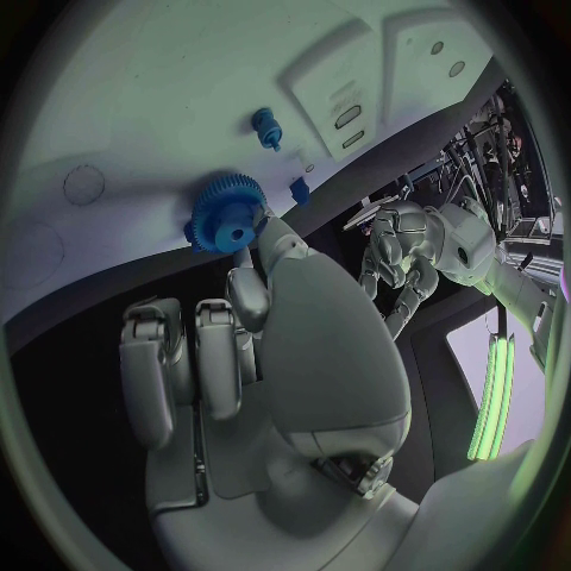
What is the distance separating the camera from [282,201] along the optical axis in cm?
21.3

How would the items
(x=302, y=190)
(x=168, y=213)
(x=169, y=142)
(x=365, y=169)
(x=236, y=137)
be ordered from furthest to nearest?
(x=365, y=169) > (x=302, y=190) > (x=168, y=213) > (x=236, y=137) > (x=169, y=142)

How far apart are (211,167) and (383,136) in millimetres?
201

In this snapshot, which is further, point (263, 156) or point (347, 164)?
point (347, 164)

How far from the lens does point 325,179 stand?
21.1cm

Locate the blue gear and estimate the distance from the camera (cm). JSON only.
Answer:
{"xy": [227, 214], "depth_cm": 10.5}

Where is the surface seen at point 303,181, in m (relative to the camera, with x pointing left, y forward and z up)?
(-0.027, 0.173, 0.097)

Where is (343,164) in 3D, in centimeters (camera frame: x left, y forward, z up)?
(-8.6, 19.0, 13.3)

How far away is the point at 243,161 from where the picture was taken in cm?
10.4

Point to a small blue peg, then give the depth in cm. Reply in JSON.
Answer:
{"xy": [265, 123], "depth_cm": 7.2}

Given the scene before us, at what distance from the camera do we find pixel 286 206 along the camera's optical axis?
240 millimetres

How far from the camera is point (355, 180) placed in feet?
0.911

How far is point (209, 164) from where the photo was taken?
89 mm

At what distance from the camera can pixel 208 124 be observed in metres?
0.062

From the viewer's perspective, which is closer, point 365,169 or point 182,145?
point 182,145

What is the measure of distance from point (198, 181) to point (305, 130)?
85 millimetres

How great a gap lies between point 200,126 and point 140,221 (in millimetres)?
72

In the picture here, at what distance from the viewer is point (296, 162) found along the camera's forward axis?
0.140m
